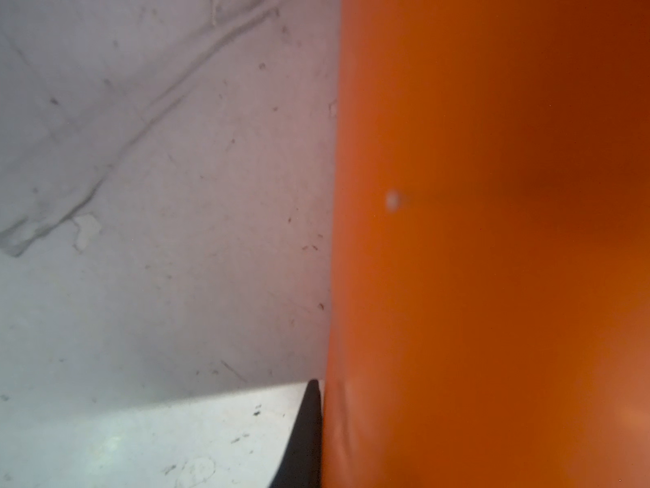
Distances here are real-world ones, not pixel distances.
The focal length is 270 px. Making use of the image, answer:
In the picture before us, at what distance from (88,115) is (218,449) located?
0.368ft

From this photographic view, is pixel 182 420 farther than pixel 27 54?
Yes

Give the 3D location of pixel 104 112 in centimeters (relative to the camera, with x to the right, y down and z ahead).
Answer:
(-5.6, -3.1, 6.9)

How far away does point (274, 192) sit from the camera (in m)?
0.082

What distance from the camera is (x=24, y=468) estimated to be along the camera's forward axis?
0.309 feet

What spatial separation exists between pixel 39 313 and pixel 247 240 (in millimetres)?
63

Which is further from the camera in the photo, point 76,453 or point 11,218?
point 76,453

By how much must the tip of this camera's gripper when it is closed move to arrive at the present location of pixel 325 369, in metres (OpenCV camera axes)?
(0.001, -0.006, 0.009)

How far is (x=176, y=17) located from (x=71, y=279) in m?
0.072

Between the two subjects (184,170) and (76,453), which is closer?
(184,170)

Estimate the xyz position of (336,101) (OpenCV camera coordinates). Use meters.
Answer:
(0.003, -0.038, 0.077)

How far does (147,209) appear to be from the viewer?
0.077 meters

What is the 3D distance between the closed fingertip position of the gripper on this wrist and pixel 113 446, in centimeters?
7.6

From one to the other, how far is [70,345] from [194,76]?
0.084 m

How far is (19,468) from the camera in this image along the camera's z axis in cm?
9.4

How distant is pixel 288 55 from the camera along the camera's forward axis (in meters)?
0.072

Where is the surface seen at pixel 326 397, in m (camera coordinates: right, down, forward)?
(0.000, 0.044, 0.085)

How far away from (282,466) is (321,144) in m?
0.076

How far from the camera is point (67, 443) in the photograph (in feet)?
0.310

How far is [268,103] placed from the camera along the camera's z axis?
0.244 ft

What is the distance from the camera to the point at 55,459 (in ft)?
0.313

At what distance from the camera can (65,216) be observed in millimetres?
74

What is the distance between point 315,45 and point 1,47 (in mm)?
72

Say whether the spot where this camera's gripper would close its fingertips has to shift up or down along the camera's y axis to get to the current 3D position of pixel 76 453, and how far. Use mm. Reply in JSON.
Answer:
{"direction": "down", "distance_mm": 18}
